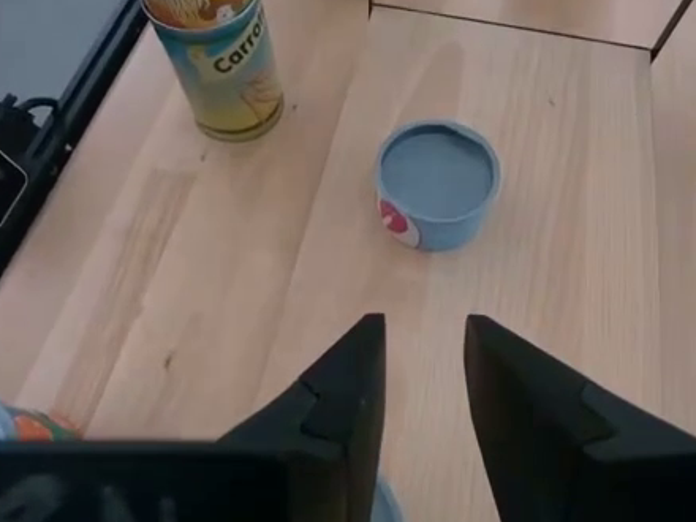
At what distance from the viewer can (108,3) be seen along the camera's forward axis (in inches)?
18.85

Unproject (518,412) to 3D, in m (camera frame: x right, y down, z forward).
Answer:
(0.025, 0.022, 0.075)

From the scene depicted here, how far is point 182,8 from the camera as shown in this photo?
0.897 feet

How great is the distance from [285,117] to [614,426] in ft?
1.154

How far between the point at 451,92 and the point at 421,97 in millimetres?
20

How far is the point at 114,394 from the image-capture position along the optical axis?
0.984ft

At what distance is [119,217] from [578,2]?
40.4 centimetres

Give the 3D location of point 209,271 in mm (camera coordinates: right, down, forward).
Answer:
(-87, 6, 330)

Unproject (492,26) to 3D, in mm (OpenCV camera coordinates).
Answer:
(101, -164, 352)

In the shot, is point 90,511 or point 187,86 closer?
point 90,511

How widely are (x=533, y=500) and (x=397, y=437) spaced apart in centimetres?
17.8

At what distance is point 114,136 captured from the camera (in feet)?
1.250

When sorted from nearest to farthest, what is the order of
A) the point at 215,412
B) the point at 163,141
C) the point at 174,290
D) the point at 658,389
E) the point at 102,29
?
1. the point at 658,389
2. the point at 215,412
3. the point at 174,290
4. the point at 163,141
5. the point at 102,29

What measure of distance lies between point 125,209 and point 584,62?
324mm

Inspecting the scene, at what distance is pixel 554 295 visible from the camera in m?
0.269

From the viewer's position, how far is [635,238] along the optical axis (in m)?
0.281

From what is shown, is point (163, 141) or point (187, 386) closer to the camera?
point (187, 386)

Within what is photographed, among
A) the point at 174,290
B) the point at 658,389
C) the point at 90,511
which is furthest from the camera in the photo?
the point at 174,290

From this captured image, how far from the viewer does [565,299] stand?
26.8 cm

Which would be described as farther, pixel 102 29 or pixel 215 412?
pixel 102 29

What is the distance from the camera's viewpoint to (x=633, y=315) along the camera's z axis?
10.34 inches

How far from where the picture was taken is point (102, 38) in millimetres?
416

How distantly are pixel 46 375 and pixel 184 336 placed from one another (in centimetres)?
8.0
